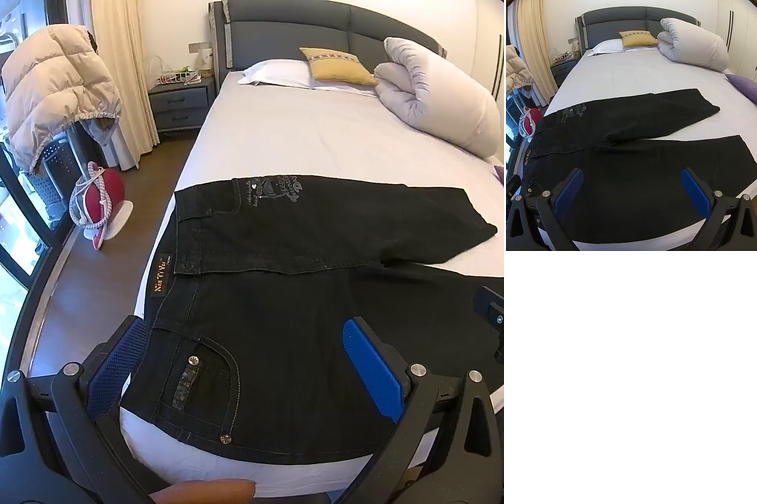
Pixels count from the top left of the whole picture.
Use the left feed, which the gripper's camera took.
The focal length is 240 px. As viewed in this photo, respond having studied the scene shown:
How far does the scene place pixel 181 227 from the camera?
37.9 centimetres

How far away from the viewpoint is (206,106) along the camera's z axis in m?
1.429

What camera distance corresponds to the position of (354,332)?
0.101 meters

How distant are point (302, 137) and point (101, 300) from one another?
1045 millimetres

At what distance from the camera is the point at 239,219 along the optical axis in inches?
15.22

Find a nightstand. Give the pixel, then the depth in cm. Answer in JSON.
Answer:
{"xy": [179, 103], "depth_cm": 141.6}

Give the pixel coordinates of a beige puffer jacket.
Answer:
(57, 90)

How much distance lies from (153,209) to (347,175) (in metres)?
1.105

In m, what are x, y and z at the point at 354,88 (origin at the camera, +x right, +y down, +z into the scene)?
(0.606, -0.964, 1.072)

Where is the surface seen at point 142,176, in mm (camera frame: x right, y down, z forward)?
(-746, -518, 1468)

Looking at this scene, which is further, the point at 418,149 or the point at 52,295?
the point at 52,295

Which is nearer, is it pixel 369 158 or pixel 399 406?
pixel 399 406

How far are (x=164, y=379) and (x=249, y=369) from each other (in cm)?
9.4

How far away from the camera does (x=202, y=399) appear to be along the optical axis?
0.213 m

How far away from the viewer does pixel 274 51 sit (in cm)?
126.6

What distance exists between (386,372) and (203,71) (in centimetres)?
197.0

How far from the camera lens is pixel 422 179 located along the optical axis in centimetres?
50.6

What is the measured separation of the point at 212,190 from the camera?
43.3cm

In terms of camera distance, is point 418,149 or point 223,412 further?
point 418,149
